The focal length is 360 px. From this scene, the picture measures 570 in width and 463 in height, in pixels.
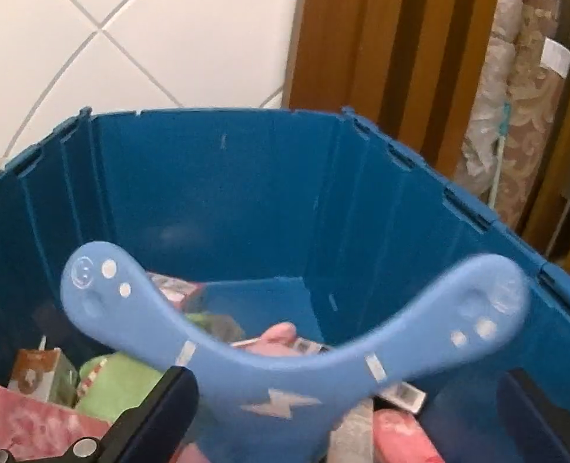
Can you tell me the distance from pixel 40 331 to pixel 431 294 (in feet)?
1.06

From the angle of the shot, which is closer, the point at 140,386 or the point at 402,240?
the point at 140,386

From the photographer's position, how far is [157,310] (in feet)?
0.57

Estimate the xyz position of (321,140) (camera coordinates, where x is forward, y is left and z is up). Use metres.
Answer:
(0.536, -0.052, 0.138)

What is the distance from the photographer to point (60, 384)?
0.666ft

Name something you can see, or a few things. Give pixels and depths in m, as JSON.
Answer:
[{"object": "blue three-armed boomerang", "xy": [285, 392], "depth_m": 0.167}, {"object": "blue plastic crate", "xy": [250, 192], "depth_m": 0.556}]

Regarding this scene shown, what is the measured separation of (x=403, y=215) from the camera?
0.33 m

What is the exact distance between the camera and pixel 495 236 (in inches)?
8.34

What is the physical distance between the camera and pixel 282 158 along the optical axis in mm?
541

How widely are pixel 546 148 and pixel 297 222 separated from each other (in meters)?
0.92

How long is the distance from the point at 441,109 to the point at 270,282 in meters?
0.59

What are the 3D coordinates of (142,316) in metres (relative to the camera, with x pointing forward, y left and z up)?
(0.175, 0.075, -0.042)

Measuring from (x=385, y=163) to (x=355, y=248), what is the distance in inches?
4.54

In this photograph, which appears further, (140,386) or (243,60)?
(243,60)

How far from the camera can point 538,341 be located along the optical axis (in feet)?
0.54

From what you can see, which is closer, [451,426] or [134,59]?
[451,426]

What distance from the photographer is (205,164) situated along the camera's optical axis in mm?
527

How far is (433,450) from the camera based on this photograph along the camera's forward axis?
23.1 cm
